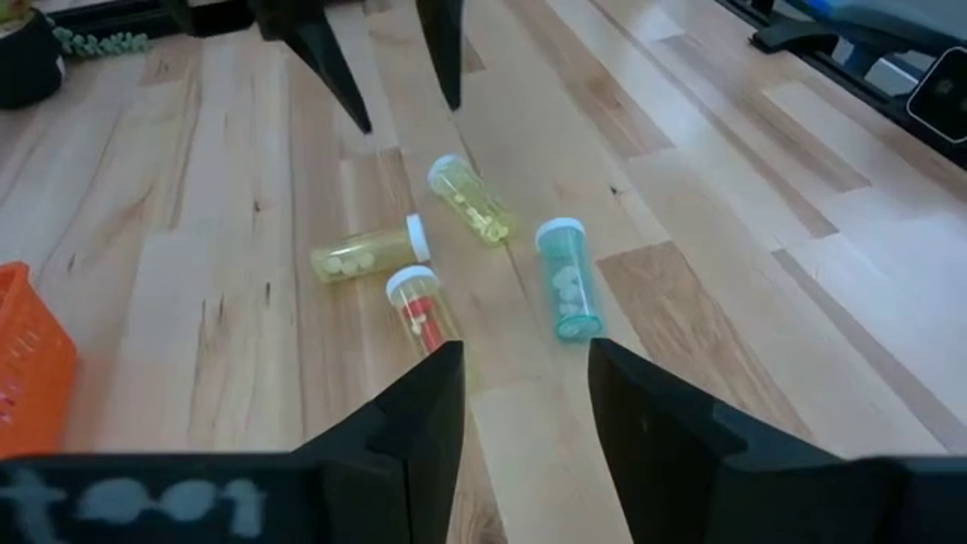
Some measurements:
**In image terms, is the pale teal pill bottle at (559,239) left of the end effector?**
Nope.

**is it lined up with the yellowish bottle at (455,182) within 1.5 centimetres or not**
Nope.

**Do we move right or left to line up with the white cap at (414,225)?**
Hmm, left.

**If the end effector travels 10 centimetres straight along where it's pointed, does it stop short of the yellowish bottle at (455,182)?**
Yep.

